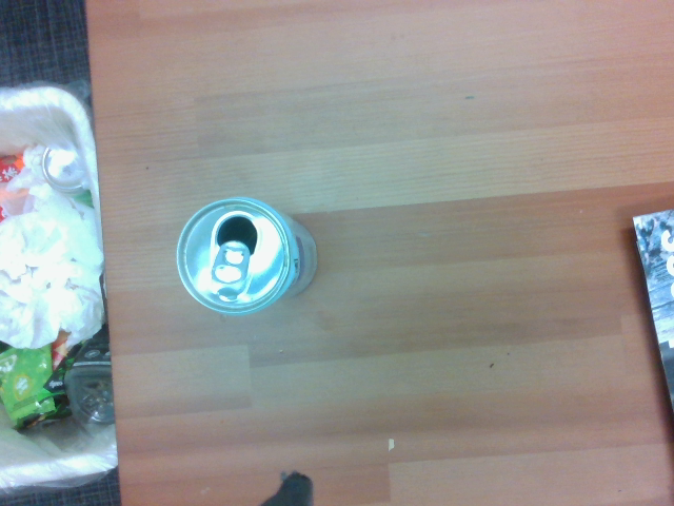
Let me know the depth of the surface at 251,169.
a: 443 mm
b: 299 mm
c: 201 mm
a
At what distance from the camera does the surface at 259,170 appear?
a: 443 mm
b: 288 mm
a
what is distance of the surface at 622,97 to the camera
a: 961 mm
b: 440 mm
b
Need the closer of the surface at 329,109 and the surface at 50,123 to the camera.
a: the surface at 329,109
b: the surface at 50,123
a
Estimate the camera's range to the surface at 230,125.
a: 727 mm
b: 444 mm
b
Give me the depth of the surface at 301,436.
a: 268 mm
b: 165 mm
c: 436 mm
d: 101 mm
c
